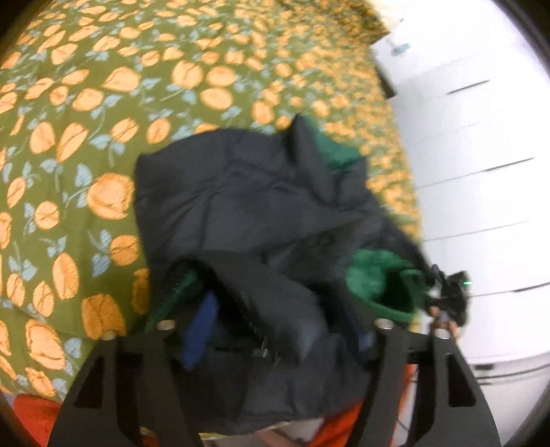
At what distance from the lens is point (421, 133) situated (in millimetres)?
1241

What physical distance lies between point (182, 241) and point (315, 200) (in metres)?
0.196

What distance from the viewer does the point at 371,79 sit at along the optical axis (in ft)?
2.483

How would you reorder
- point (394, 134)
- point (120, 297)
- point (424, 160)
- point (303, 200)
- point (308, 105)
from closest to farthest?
1. point (120, 297)
2. point (303, 200)
3. point (308, 105)
4. point (394, 134)
5. point (424, 160)

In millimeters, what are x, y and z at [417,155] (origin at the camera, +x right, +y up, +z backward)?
(1092, 557, -1264)

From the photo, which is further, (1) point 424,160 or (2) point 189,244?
(1) point 424,160

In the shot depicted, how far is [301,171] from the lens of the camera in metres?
0.287

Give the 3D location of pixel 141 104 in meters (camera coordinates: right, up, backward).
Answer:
(-0.151, 0.144, -0.180)

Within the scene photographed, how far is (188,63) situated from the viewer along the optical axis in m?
0.220

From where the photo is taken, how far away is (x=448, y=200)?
1.035 m

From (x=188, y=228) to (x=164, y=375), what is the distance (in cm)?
15.6

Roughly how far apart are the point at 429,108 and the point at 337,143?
1640 millimetres

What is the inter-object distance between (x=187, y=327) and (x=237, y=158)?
0.206 meters

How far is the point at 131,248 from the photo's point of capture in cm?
16.8

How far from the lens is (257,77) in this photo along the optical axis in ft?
0.992

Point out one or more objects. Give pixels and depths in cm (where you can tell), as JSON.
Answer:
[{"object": "black puffer jacket", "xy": [240, 206], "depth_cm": 22.7}, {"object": "orange fleece", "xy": [31, 412]}, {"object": "floral bedspread", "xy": [86, 121]}]

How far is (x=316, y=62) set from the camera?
447 mm

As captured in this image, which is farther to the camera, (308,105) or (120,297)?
(308,105)
